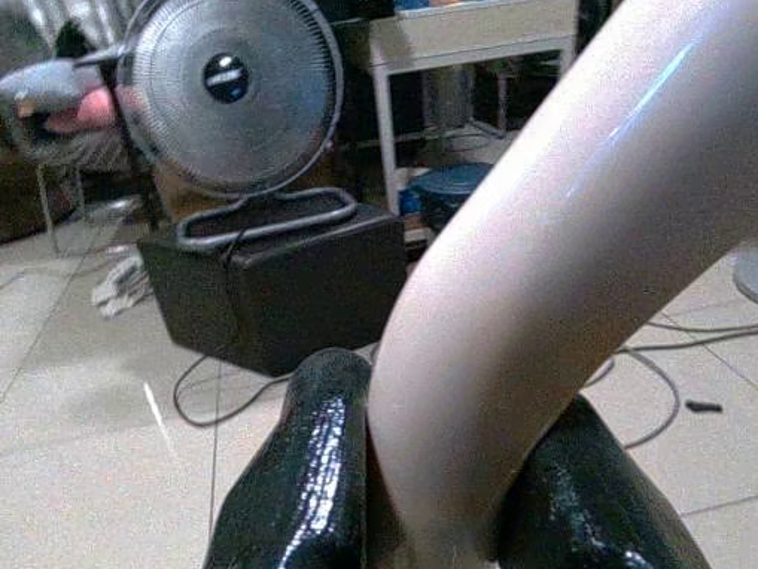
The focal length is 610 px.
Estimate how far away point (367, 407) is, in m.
0.07
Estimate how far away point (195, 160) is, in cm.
119.4
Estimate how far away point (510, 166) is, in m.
0.06
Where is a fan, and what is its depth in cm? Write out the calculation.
Pixel: (230, 67)
Edges: (128, 123), (340, 99)
Apparent size = sqrt((340 - 128)**2 + (123 - 99)**2) = 213 px
Physical size ~ 41.4 cm
Depth = focal length * physical size / apparent size = 610 * 41.4 / 213 = 118.6 cm
